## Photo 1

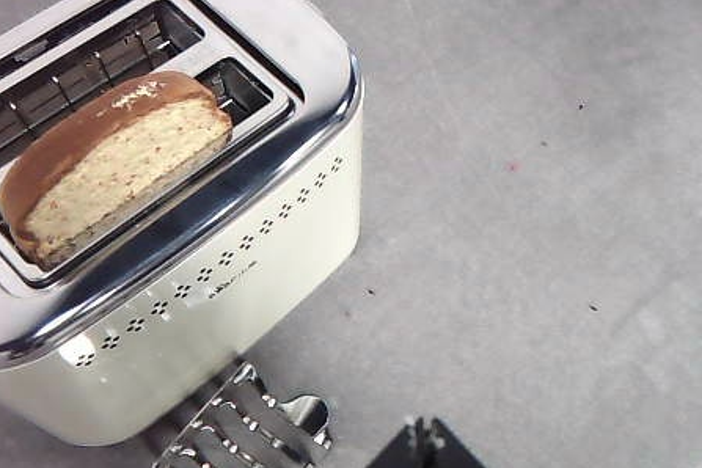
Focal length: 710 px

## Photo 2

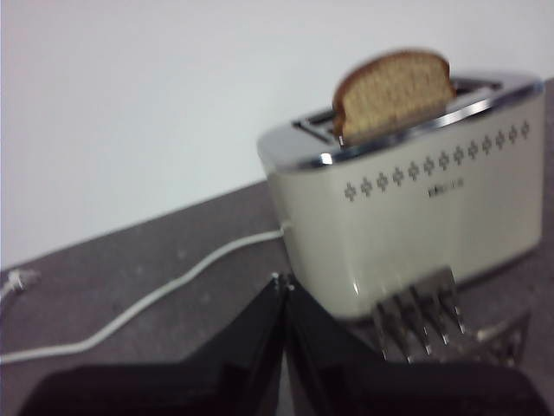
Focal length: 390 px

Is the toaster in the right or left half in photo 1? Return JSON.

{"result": "left"}

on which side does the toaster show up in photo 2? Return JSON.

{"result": "right"}

